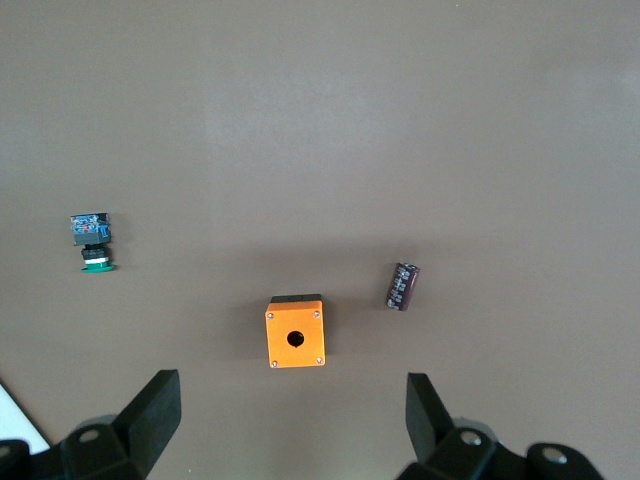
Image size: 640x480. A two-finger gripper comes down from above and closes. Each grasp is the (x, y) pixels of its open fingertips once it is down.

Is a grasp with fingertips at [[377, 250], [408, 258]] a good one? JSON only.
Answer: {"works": false, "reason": "misses"}

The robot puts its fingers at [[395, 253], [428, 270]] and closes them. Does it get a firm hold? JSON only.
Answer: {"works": false, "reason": "slips"}

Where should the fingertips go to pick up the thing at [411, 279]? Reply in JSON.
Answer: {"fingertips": [[385, 279], [417, 289]]}

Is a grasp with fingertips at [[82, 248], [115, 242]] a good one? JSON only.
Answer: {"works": true}

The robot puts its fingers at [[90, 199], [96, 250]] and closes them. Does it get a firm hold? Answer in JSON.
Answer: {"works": false, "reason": "finger_hits_object"}

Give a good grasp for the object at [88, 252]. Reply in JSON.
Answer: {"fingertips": [[69, 241], [123, 242]]}

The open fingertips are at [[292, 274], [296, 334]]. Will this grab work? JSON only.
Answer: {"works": false, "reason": "finger_hits_object"}

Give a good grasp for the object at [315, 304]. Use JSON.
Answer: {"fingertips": [[264, 331], [329, 327]]}

